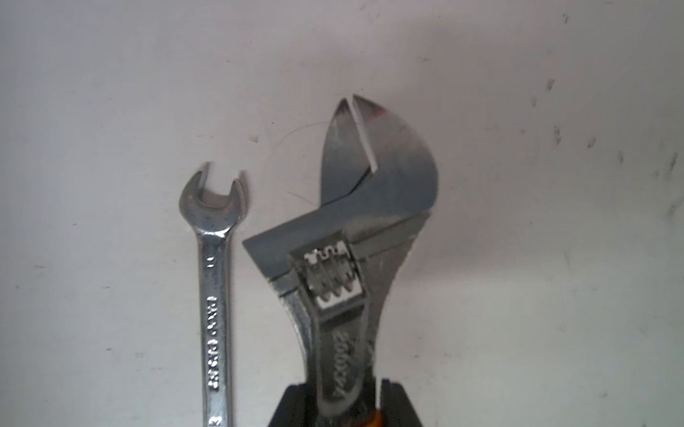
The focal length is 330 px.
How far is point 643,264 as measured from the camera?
0.162 meters

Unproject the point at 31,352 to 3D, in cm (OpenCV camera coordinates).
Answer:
(-14.0, 5.8, 14.3)

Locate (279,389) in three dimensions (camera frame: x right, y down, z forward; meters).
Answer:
(-0.030, 0.077, 0.151)

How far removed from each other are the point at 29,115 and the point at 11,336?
0.309 feet

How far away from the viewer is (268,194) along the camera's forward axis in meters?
0.155

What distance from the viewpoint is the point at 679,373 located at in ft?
0.525

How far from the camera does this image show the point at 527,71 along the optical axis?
0.164m

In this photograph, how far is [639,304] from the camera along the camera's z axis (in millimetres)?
161

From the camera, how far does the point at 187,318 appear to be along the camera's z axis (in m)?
0.149

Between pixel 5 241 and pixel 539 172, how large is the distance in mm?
252

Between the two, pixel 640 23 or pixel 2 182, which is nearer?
pixel 2 182

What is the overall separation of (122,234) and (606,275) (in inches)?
9.12

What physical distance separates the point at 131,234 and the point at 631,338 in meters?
0.243

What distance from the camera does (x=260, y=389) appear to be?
0.150 m

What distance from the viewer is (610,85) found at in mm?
166

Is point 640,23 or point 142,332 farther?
point 640,23

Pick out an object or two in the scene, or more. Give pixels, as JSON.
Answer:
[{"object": "adjustable wrench", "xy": [376, 188]}]
